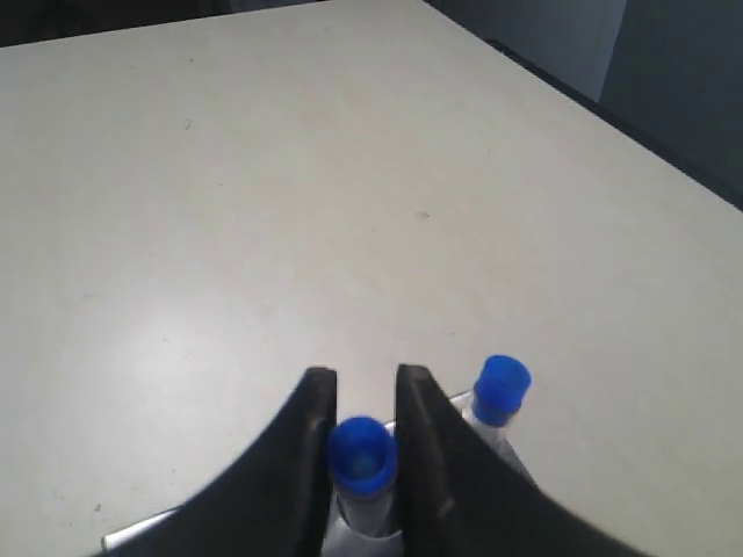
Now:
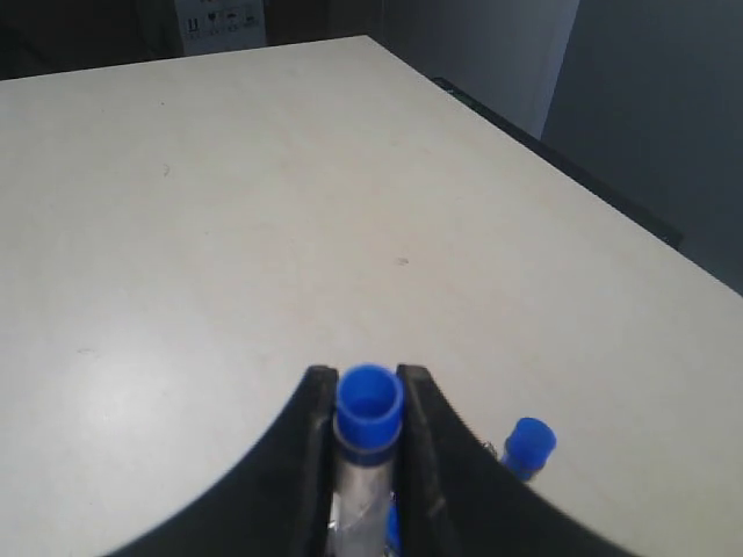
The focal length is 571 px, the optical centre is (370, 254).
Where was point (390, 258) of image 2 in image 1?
[410, 212]
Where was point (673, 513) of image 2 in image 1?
[707, 490]
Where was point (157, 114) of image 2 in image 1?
[186, 71]
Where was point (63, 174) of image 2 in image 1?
[88, 129]
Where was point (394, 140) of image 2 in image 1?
[426, 94]
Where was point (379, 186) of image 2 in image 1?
[405, 139]
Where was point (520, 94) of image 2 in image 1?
[579, 54]
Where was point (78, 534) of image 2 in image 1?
[61, 474]
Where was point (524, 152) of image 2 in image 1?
[569, 104]
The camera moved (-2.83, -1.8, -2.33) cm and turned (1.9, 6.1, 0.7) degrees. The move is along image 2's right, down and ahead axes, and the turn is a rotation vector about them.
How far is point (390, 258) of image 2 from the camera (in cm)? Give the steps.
In image 1: (410, 212)
Lens distortion: small
With the camera's turn undone = (410, 212) rotated by (-1.9, -6.1, -0.7) degrees = (349, 231)
Disparity in x = 349 - 390 = -41 px
Pixels from centre = 349 - 370 = -21 px
Depth = (focal length · move right - pixels from centre · move ahead) / disparity = (571 · (-2.83) - (-21) · (-2.33)) / (-41) = (-1615.93 - 48.93) / (-41) = -1664.86 / (-41) = 40.6 cm
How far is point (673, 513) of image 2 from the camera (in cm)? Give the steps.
In image 1: (707, 490)
Lens distortion: small
With the camera's turn undone = (707, 490) rotated by (-1.9, -6.1, -0.7) degrees = (636, 495)
Disparity in x = 636 - 673 = -37 px
Pixels from centre = 636 - 370 = 266 px
Depth = (focal length · move right - pixels from centre · move ahead) / disparity = (571 · (-2.83) - 266 · (-2.33)) / (-37) = (-1615.93 - (-619.78)) / (-37) = -996.15 / (-37) = 26.9 cm
